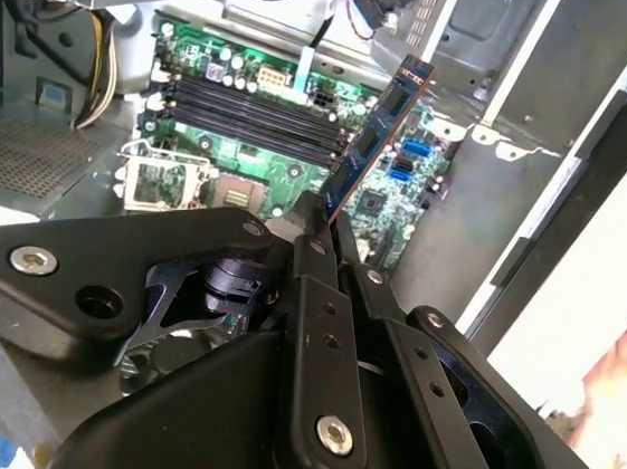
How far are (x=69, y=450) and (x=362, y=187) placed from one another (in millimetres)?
338

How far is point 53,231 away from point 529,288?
23.4 cm

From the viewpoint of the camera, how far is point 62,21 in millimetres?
310

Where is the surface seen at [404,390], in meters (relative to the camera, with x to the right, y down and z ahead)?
(0.016, 0.028, 0.081)

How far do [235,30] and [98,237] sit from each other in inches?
11.13

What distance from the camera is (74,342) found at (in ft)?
0.20

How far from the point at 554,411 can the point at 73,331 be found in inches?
25.34

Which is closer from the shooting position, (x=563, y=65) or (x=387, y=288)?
(x=387, y=288)

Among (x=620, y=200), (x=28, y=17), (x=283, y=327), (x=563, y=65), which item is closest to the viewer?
(x=283, y=327)

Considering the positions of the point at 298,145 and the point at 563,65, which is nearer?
the point at 563,65

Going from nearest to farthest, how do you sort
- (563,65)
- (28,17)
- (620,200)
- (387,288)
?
(387,288) < (563,65) < (28,17) < (620,200)

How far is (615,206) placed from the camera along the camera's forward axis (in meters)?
0.41

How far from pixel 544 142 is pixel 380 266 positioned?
0.633 ft

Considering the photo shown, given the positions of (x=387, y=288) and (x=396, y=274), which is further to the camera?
(x=396, y=274)

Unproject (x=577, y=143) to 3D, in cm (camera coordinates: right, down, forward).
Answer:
(12.3, -4.3, 20.9)

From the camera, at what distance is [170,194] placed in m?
0.37

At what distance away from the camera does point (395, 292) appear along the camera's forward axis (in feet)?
1.34

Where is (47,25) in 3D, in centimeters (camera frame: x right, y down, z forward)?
(-19.2, -15.1, 31.1)

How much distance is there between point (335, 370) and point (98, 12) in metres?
0.32

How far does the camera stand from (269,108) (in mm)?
333

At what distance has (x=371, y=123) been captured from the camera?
150 mm

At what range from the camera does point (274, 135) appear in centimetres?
34.3

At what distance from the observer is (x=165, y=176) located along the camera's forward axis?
362 mm
